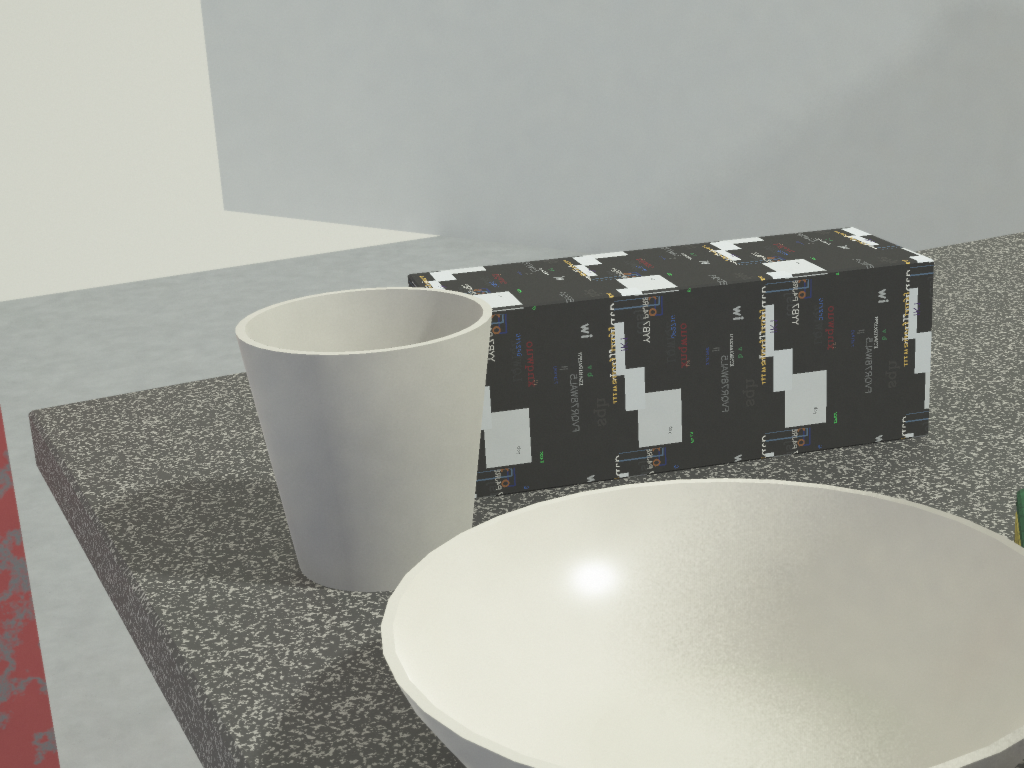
The cup @ column 370, row 424 sits 46 centimeters from the camera.
Looking through the camera, point column 576, row 91 is about 468 centimeters away.
Seen from the camera, the box @ column 697, row 355 lies at a depth of 57 centimeters.
